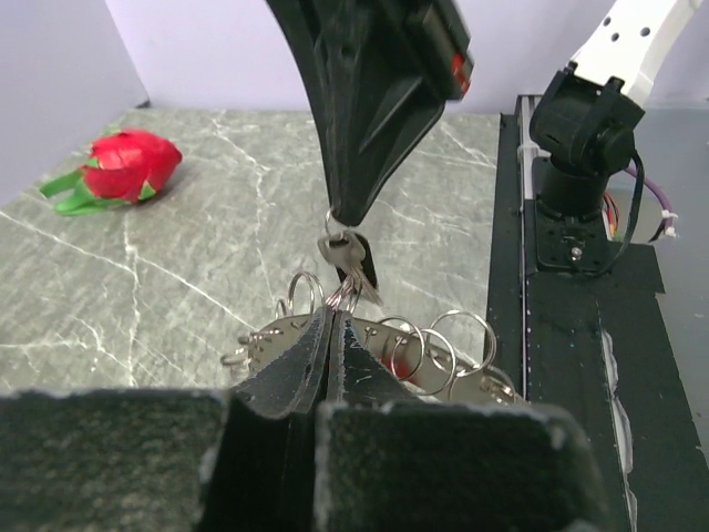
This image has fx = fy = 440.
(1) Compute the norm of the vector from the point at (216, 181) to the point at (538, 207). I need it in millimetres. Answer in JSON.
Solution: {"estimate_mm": 435}
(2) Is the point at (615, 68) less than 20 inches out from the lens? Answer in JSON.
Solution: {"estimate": true}
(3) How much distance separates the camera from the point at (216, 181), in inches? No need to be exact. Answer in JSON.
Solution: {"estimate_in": 25}
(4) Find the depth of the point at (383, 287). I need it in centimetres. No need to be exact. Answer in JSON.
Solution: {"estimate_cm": 45}
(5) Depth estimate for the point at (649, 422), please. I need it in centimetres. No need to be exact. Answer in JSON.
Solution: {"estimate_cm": 32}
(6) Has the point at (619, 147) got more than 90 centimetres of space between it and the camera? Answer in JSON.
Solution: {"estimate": false}
